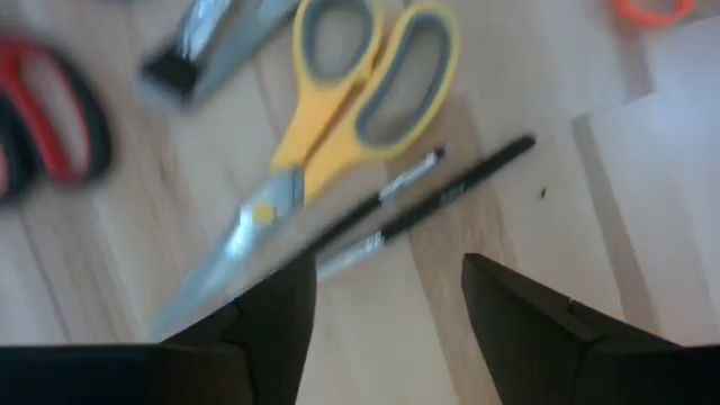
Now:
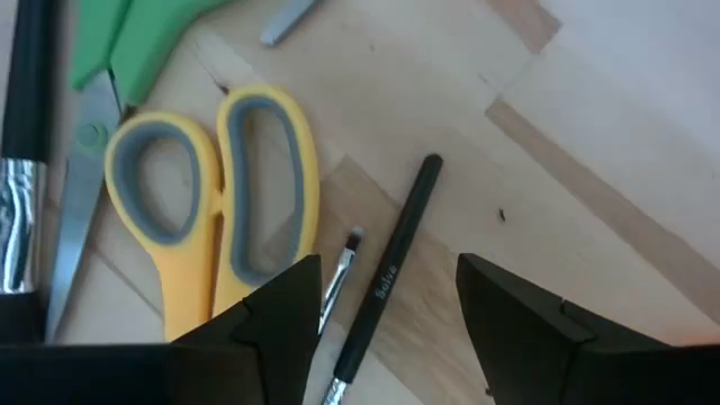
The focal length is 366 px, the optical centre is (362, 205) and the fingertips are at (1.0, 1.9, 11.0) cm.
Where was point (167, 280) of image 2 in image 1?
[301, 110]
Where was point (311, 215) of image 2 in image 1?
[426, 120]
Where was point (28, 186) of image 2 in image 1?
out of view
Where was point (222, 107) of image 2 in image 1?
[408, 10]
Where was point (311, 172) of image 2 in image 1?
[444, 90]
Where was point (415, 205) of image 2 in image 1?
[495, 162]
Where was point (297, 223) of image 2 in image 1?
[414, 120]
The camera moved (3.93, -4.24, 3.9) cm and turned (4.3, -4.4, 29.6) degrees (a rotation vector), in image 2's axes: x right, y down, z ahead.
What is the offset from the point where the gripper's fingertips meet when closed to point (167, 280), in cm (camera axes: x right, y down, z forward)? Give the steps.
In image 1: (301, 110)
Lens distortion: small
Corrected for the turn = (301, 110) rotated by (-4.3, 4.4, -29.6) degrees = (298, 173)
Parallax in x = 298 - 167 = 131 px
Pixels from centre = 298 - 362 = -64 px
Depth = (focal length * move right - pixels from centre * move ahead) / parallax = (366 * 3.93 - (-64) * 3.9) / 131 = (1438.38 - (-249.6)) / 131 = 1687.98 / 131 = 12.9 cm
Right of the camera = (x - centre x) * depth / focal length = (167 - 362) * 12.9 / 366 = -6.9 cm
Down from the camera = (y - centre y) * depth / focal length = (280 - 205) * 12.9 / 366 = 2.6 cm
From the fingertips = (right, down, depth) - fingertips = (-6.9, 2.6, 12.9) - (1.0, 1.9, 11.0) = (-7.9, 0.7, 1.9) cm
Would closing now pinch that exact spot? no
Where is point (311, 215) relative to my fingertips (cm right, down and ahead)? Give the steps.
In image 1: (426, 120)
Lens distortion: small
Corrected for the turn = (426, 120) rotated by (-4.3, 4.4, -29.6) degrees = (409, 119)
Parallax in x = 409 - 311 = 98 px
Pixels from centre = 409 - 362 = 47 px
Depth = (focal length * move right - pixels from centre * move ahead) / parallax = (366 * 3.93 - 47 * 3.9) / 98 = (1438.38 - 183.3) / 98 = 1255.08 / 98 = 12.8 cm
Right of the camera = (x - centre x) * depth / focal length = (311 - 362) * 12.8 / 366 = -1.8 cm
Down from the camera = (y - centre y) * depth / focal length = (215 - 205) * 12.8 / 366 = 0.3 cm
From the fingertips = (right, down, depth) - fingertips = (-1.8, 0.3, 12.8) - (1.0, 1.9, 11.0) = (-2.8, -1.6, 1.8) cm
Would closing now pinch that exact spot? no
